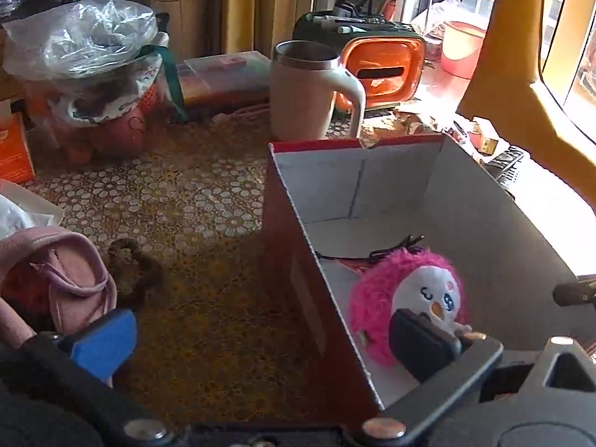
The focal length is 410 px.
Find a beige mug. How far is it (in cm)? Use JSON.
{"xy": [308, 74], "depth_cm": 47.5}
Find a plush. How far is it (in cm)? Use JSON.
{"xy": [420, 283], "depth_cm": 29.1}
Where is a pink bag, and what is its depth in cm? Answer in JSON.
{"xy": [82, 292], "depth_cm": 28.4}
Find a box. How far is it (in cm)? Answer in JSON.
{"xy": [0, 157], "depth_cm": 42.7}
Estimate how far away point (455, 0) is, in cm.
233.4
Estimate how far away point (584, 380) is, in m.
0.07
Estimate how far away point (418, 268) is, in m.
0.30
